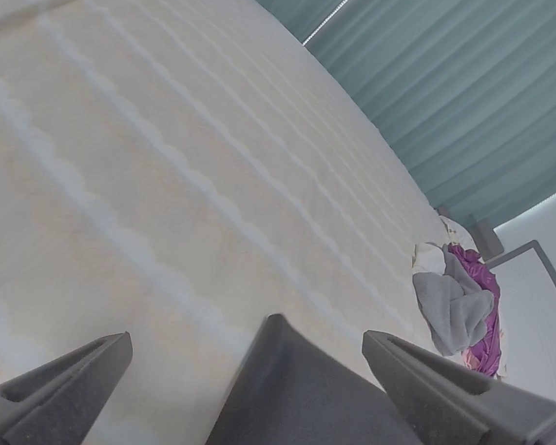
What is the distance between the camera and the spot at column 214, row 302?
About 14.6 cm.
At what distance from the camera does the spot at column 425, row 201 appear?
About 110.2 cm.
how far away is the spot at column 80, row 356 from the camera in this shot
About 5.9 cm.
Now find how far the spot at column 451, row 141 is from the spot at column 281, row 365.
About 164.6 cm.
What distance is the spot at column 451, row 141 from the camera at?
About 130.6 cm.
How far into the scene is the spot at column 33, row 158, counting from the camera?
About 9.9 cm.
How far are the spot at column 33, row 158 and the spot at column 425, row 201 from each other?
About 130.0 cm.
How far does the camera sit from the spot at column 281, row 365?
About 14.6 cm.
